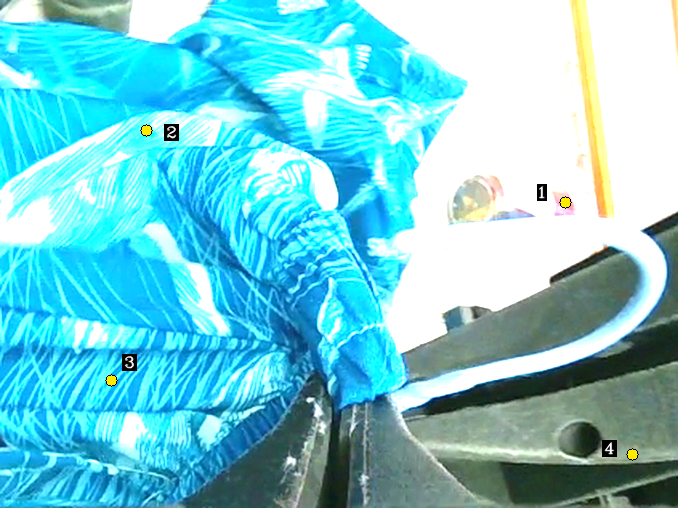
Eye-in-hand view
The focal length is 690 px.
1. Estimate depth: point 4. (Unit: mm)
142
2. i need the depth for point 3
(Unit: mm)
164
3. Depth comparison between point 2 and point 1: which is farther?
point 1
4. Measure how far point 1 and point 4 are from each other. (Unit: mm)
377
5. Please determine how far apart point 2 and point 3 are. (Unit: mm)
60
